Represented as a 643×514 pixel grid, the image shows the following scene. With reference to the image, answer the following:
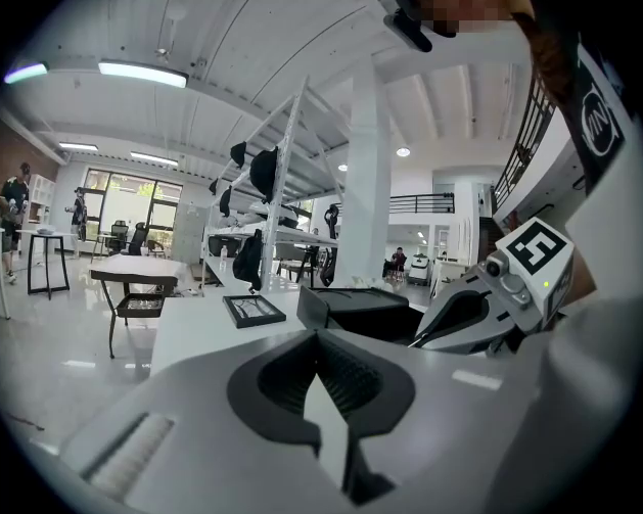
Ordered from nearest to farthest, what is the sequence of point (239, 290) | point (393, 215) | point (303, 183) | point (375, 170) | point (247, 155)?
point (375, 170), point (239, 290), point (303, 183), point (247, 155), point (393, 215)

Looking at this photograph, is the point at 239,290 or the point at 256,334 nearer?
the point at 256,334

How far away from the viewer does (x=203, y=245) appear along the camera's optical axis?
4.23 m

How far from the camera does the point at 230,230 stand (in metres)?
1.02

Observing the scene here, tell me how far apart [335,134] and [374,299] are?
1.27 metres

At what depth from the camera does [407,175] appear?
18.932 ft

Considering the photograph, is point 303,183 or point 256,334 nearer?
point 256,334

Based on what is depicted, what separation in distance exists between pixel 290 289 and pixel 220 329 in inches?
37.70

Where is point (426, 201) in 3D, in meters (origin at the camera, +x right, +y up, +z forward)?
(4.351, 2.254, 5.483)

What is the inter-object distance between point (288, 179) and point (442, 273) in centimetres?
251.9

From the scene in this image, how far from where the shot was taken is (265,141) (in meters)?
1.15

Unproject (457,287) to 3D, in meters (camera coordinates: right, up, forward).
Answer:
(0.158, -0.036, 0.146)

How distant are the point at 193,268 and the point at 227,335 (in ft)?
15.43

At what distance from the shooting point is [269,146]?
4.036ft

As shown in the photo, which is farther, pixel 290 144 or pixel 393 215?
pixel 393 215

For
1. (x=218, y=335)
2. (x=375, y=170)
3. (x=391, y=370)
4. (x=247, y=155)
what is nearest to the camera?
(x=391, y=370)

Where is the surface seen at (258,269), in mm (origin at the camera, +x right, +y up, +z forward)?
(-278, -55, 645)

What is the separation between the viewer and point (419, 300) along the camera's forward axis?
2.85 metres

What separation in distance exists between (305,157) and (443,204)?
22.310ft

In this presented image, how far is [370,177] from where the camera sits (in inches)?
32.17

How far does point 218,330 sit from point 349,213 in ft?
2.80

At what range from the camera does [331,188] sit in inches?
46.60

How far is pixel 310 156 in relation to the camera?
1411 mm
